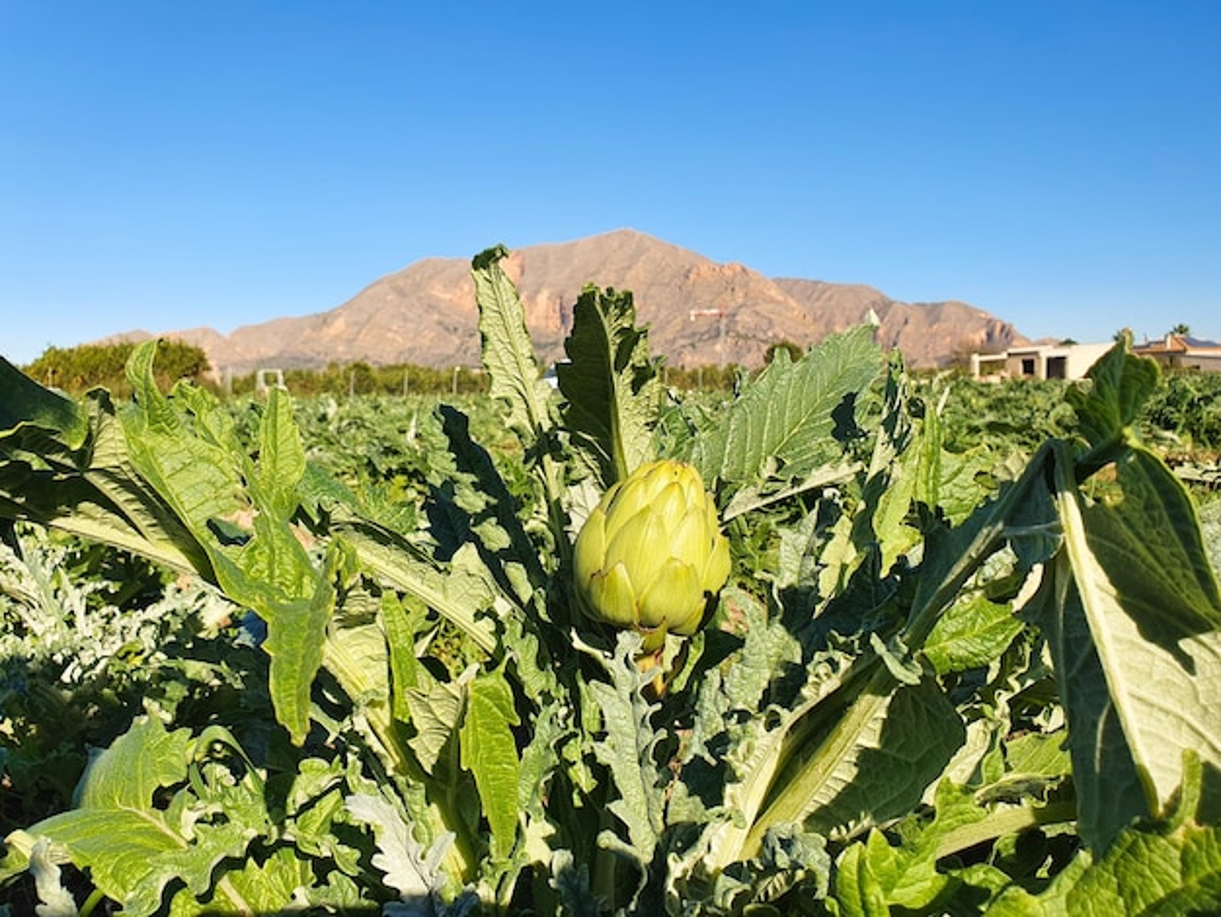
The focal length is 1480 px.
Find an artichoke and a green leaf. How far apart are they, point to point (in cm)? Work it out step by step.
Artichoke: pixel (652, 553), depth ≈ 80.3 cm
Green leaf: pixel (629, 752), depth ≈ 80.5 cm
Difference across the image ≈ 10.9 cm
Depth difference = 80.5 − 80.3 = 0.2 cm
Straight-line distance = √(difference across the image² + depth difference²) = √(10.9² + 0.2²) = 10.9 cm
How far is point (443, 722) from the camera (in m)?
0.845
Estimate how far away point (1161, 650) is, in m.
0.644
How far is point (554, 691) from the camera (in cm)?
88.0
